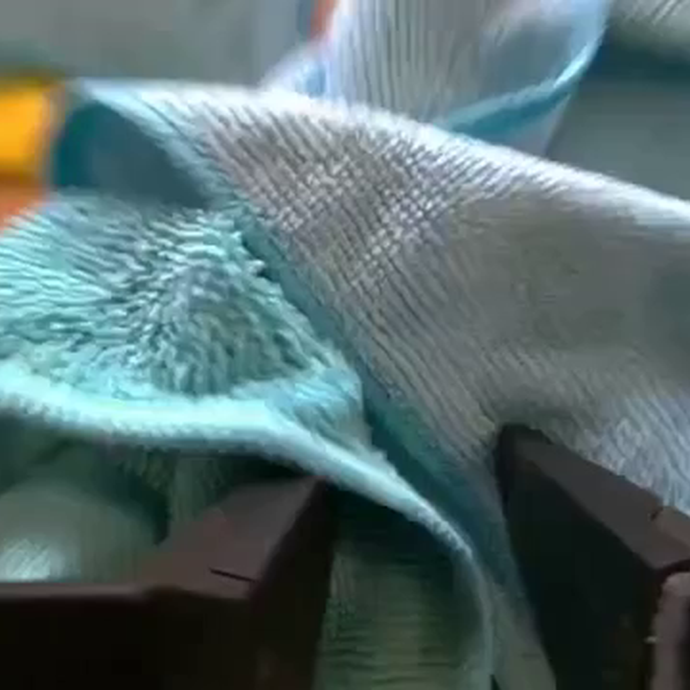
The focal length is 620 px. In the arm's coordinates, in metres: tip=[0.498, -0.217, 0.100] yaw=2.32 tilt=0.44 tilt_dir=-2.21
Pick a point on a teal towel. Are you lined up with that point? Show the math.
Teal towel: pixel (405, 451)
Going straight down, the gripper lands at: (428, 452)
Offset right in the image ≈ -0.004 m
Offset up in the image ≈ 0.001 m
Image right, in the arm's axes = (cos(yaw), sin(yaw)) = (cos(2.32), sin(2.32)) = (-0.681, 0.732)
Image up, in the arm's axes = (-sin(yaw), cos(yaw)) = (-0.732, -0.681)
Move = offset right × image right + offset up × image up = -0.004 × (-0.681, 0.732) + 0.001 × (-0.732, -0.681) = (0.002, -0.004) m
Target = tip + move = (0.498, -0.217) + (0.002, -0.004) = (0.500, -0.221) m
Distance to move = √(0.002² + (-0.004)²) = 0.004 m
Lined up (within 0.02 m)? 0.004 < 0.02, so yes
